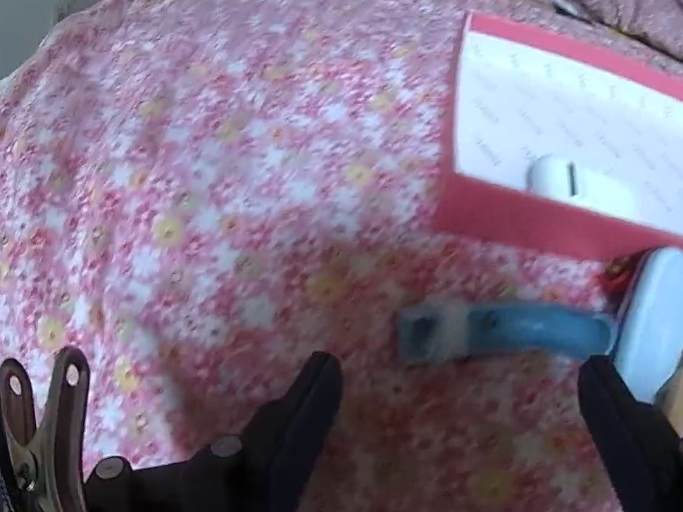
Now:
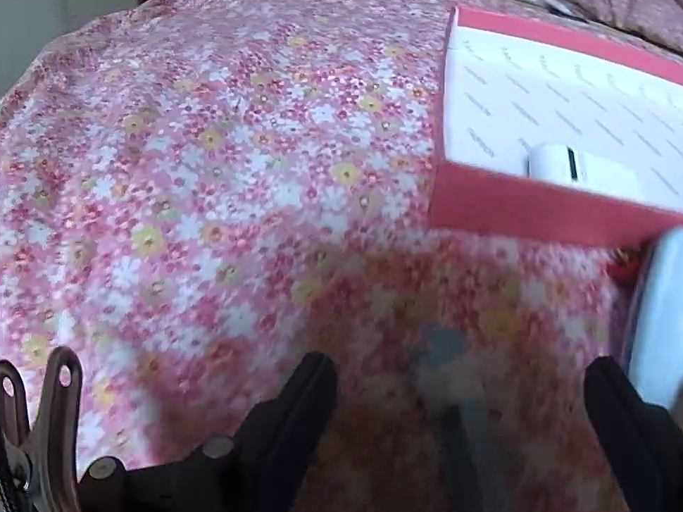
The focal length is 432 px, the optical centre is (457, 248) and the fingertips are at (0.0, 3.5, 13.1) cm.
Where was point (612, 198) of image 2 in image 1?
[607, 216]
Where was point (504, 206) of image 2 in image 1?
[506, 217]
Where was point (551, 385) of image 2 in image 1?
[541, 384]
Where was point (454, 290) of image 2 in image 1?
[457, 292]
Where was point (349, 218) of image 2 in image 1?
[361, 219]
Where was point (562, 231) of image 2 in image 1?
[558, 243]
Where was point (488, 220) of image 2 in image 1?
[490, 229]
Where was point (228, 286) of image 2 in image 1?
[245, 278]
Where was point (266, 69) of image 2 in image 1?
[281, 63]
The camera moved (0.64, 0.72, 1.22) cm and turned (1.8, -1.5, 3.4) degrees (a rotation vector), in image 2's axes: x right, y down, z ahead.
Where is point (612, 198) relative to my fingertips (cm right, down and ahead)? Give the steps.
Match in image 1: (607, 216)
Lens distortion: small
With the camera's turn undone = (607, 216) rotated by (-1.8, 1.5, -3.4) degrees = (618, 220)
Disparity in y = 220 − 198 = 22 px
Pixels from centre = 220 − 248 = -28 px
Depth = (focal length × move down − pixels from centre × move ahead) / disparity = (432 × 0.72 − (-28) × 1.22) / 22 = (311.04 − (-34.16)) / 22 = 345.2 / 22 = 15.7 cm
Right of the camera ≈ 5.9 cm
Down from the camera ≈ -1.9 cm
Offset = (right, down, depth) − fingertips = (5.9, -1.9, 15.7) − (0.0, 3.5, 13.1) = (5.9, -5.4, 2.6) cm
Between the fingers? no
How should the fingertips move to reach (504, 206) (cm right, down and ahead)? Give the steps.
Match in image 1: (506, 217)
Lens distortion: small
With the camera's turn undone = (506, 217) rotated by (-1.8, 1.5, -3.4) degrees = (516, 227)
Disparity in y = 227 − 206 = 21 px
Pixels from centre = 227 − 248 = -21 px
Depth = (focal length × move down − pixels from centre × move ahead) / disparity = (432 × 0.72 − (-21) × 1.22) / 21 = (311.04 − (-25.62)) / 21 = 336.66 / 21 = 16.0 cm
Right of the camera = (x − centre x) × depth / focal length = (504 − 457) × 16.0 / 432 = 1.7 cm
Down from the camera = (y − centre y) × depth / focal length = (206 − 248) × 16.0 / 432 = -1.6 cm
Offset = (right, down, depth) − fingertips = (1.7, -1.6, 16.0) − (0.0, 3.5, 13.1) = (1.7, -5.1, 2.9) cm
Between the fingers? no
